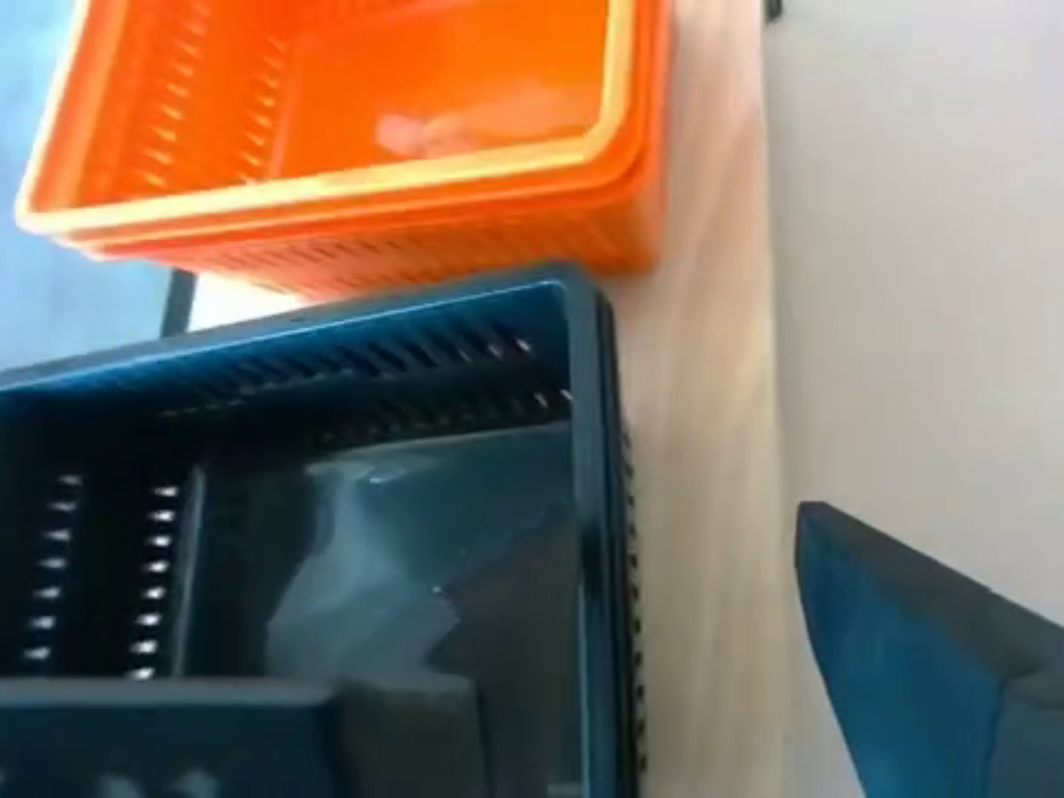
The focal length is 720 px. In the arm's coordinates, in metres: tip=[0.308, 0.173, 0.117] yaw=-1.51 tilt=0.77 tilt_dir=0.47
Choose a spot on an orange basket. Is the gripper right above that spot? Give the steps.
Orange basket: at (320, 147)
Going straight down, the gripper lands at: (776, 577)
Error right in the picture: about -0.140 m
Error up in the picture: about 0.148 m
Picture right, in the arm's axes = (cos(yaw), sin(yaw)) = (cos(-1.51), sin(-1.51)) = (0.061, -0.998)
Picture up, in the arm's axes = (-sin(yaw), cos(yaw)) = (0.998, 0.061)
Move = error right * picture right + error up * picture up = -0.140 * (0.061, -0.998) + 0.148 * (0.998, 0.061) = (0.139, 0.149) m
Goal = tip + move = (0.308, 0.173) + (0.139, 0.149) = (0.447, 0.322) m
Distance to move = sqrt(0.139^2 + 0.149^2) = 0.204 m
Lined up (within 0.02 m)? 0.204 >= 0.02, so no
